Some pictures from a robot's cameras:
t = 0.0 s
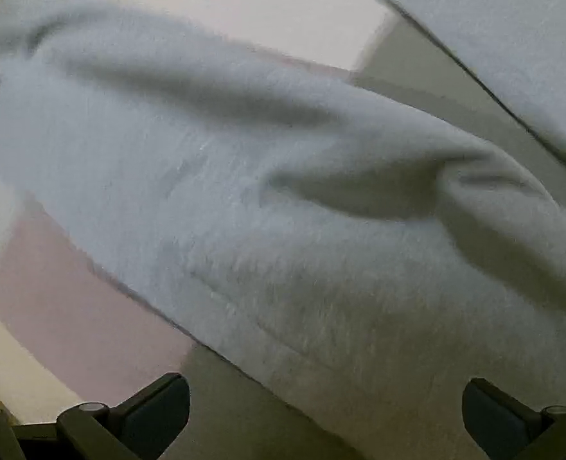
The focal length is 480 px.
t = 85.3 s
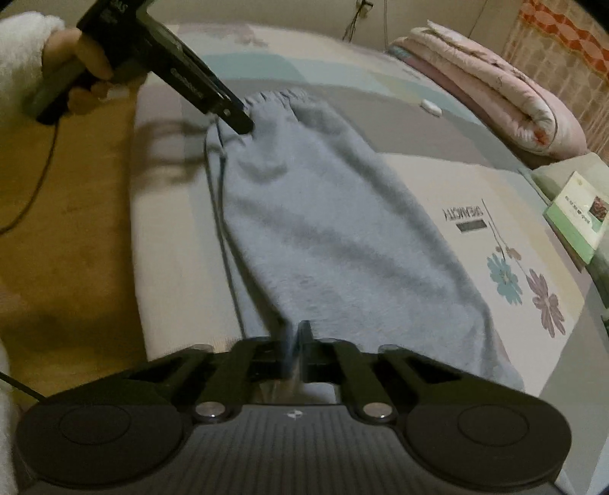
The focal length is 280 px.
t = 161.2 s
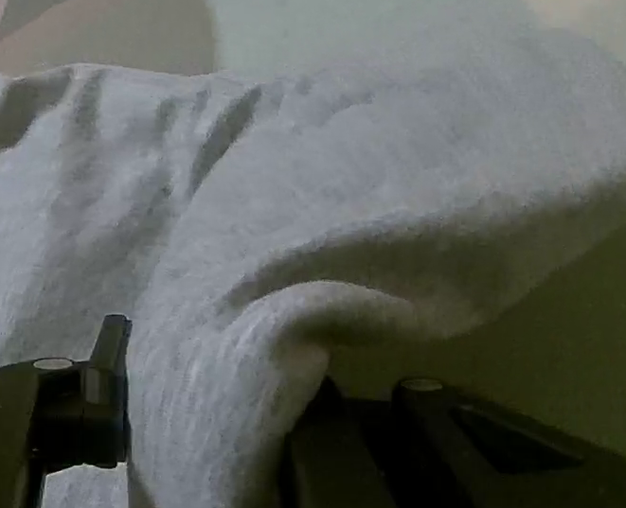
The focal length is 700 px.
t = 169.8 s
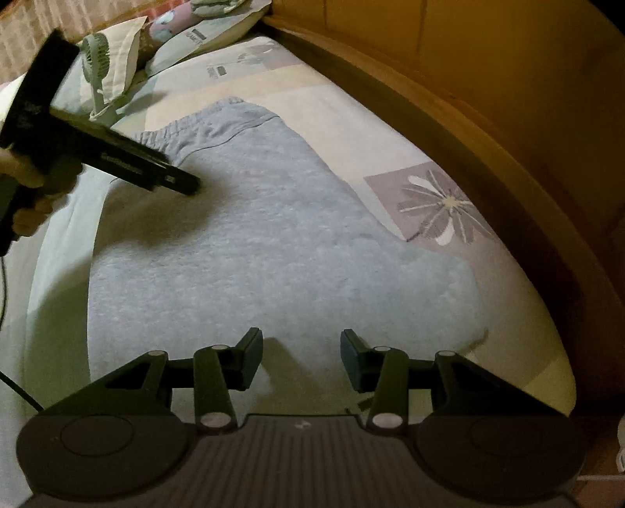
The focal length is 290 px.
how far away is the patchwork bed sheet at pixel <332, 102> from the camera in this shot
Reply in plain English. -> I'd estimate 0.38m.
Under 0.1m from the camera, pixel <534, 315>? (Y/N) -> N
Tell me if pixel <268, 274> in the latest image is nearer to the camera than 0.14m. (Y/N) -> N
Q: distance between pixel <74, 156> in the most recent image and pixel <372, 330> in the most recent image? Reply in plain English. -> Approximately 0.23m.
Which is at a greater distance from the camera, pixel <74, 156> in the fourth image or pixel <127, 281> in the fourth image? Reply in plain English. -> Pixel <127, 281> in the fourth image lies farther out.
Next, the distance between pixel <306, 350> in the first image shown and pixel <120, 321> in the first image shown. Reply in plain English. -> Best guess: 0.10m.
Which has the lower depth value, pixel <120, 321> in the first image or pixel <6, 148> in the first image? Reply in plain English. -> That's pixel <120, 321> in the first image.
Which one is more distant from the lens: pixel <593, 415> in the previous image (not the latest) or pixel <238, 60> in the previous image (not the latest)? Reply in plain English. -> Pixel <238, 60> in the previous image (not the latest) is the more distant one.
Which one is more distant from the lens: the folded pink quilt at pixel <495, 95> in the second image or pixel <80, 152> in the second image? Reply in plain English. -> Pixel <80, 152> in the second image, I'd say.
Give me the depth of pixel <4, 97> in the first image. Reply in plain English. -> Somewhere near 0.33m.
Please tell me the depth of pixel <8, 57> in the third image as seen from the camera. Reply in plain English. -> Estimated at 0.57m.
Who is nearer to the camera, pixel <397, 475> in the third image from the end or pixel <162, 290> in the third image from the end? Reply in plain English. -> Pixel <397, 475> in the third image from the end is closer.
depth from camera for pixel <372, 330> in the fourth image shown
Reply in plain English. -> 0.17m or so.
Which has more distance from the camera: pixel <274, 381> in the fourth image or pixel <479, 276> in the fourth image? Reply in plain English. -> Pixel <479, 276> in the fourth image is further away.
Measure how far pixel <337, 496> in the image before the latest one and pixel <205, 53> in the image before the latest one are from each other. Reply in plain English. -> I'd say 0.39m.
